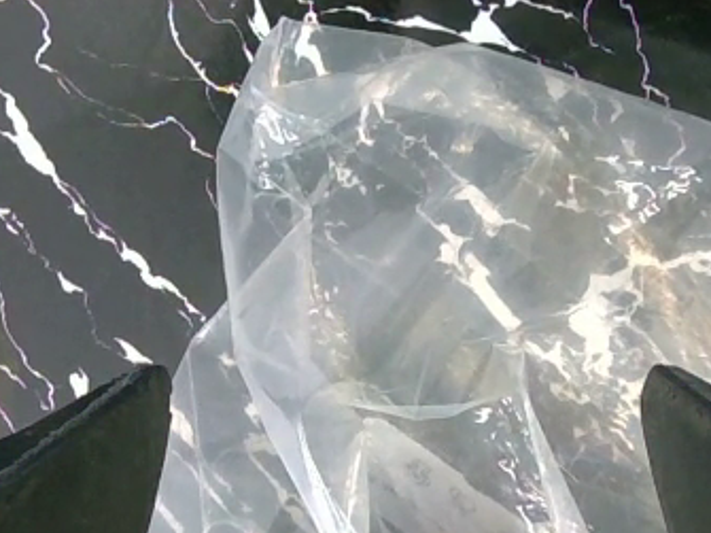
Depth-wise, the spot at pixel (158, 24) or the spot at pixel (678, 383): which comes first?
the spot at pixel (678, 383)
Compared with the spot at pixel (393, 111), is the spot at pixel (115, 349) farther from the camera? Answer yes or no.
yes
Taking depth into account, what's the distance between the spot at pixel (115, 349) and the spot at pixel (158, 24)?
about 127 mm
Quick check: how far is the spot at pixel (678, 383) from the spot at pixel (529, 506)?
about 85 mm
